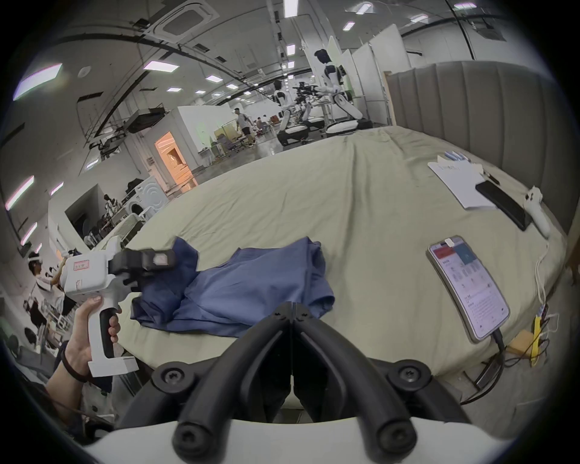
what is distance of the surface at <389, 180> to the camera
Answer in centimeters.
36.5cm.
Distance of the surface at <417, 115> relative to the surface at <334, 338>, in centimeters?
100.9cm.
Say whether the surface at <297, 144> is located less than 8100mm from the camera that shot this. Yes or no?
Yes.
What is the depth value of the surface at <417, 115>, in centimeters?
56.5cm.
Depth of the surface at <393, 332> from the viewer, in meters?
0.145m.
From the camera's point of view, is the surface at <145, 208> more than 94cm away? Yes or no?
Yes.
